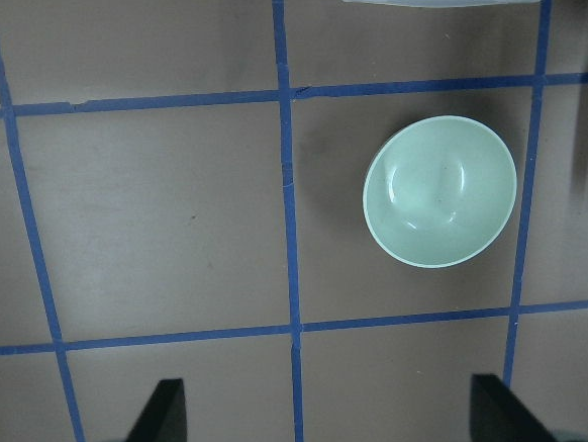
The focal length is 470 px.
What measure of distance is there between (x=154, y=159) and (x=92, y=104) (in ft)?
0.229

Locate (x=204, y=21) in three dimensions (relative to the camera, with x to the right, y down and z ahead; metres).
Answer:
(-0.076, -0.170, 0.399)

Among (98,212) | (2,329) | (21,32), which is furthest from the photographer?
(2,329)

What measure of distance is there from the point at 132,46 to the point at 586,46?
407 millimetres

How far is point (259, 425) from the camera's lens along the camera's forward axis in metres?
0.532

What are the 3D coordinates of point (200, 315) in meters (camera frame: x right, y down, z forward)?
(-0.096, 0.097, 0.484)

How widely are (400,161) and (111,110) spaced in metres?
0.267

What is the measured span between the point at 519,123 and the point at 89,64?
396mm

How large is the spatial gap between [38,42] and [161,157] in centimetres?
13.7

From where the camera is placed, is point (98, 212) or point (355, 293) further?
point (355, 293)

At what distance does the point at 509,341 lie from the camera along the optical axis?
0.521 m

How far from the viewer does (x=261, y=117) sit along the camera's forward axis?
1.402 feet

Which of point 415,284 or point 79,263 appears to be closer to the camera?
point 79,263

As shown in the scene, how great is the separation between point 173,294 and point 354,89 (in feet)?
0.875

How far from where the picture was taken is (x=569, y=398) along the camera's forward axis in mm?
551

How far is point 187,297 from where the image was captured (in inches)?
18.77

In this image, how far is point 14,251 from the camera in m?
0.449

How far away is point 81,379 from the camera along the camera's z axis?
498mm

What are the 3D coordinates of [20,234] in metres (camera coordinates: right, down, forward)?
(-0.260, 0.013, 0.444)

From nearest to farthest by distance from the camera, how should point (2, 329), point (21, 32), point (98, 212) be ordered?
point (21, 32) < point (98, 212) < point (2, 329)

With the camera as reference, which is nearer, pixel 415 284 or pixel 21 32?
pixel 21 32

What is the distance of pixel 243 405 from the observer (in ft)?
1.711

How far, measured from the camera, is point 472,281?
0.495m
